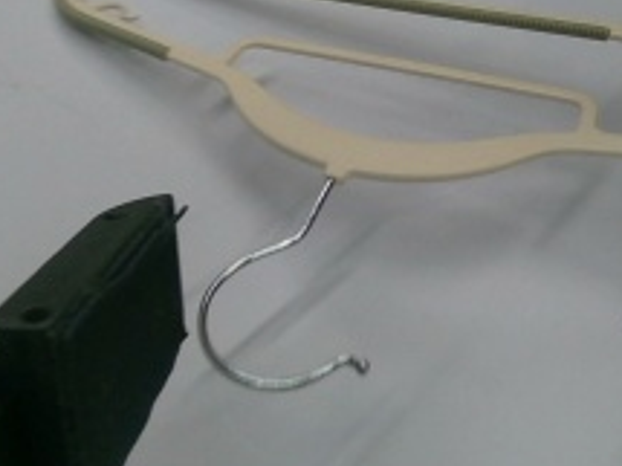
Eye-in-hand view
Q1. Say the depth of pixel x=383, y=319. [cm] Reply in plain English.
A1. Looking through the camera, pixel x=383, y=319 is about 21.3 cm away.

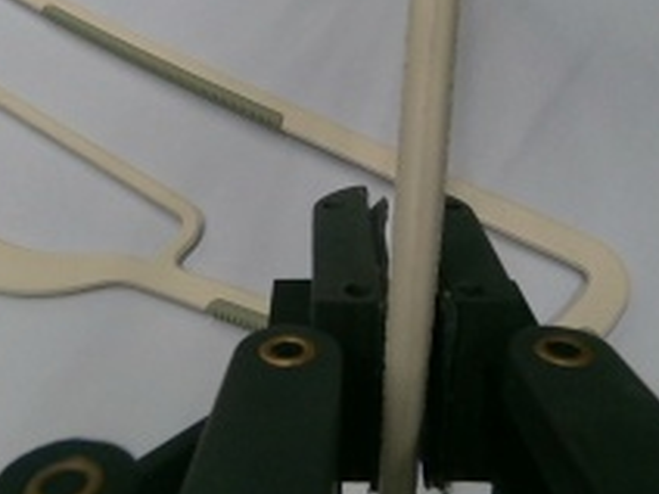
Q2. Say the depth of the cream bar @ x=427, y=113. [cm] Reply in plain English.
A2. Looking through the camera, the cream bar @ x=427, y=113 is about 6.8 cm away.

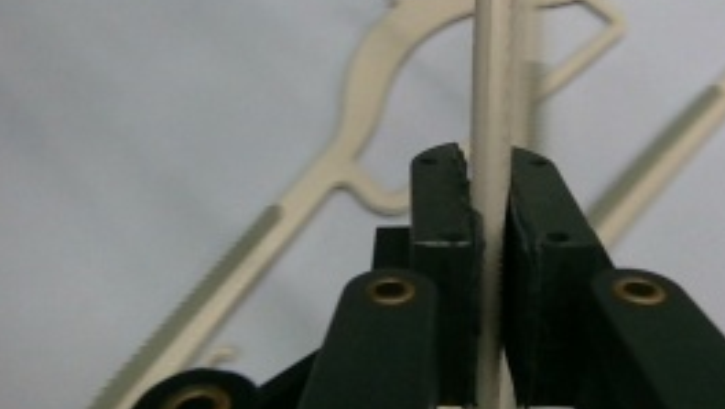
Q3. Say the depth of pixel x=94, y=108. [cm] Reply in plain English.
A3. Looking through the camera, pixel x=94, y=108 is about 20.7 cm away.

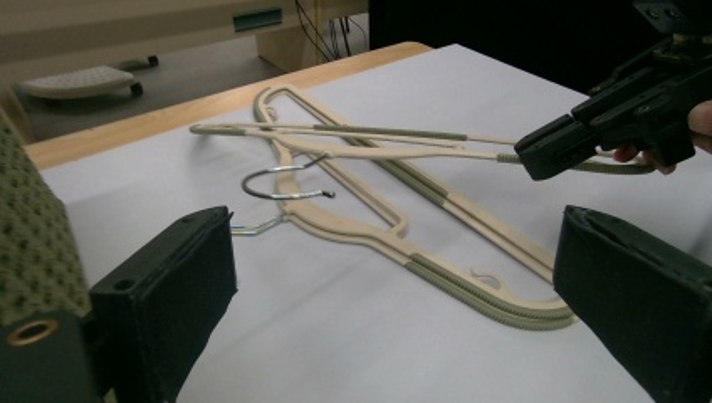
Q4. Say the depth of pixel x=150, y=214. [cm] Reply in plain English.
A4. Looking through the camera, pixel x=150, y=214 is about 31.1 cm away.

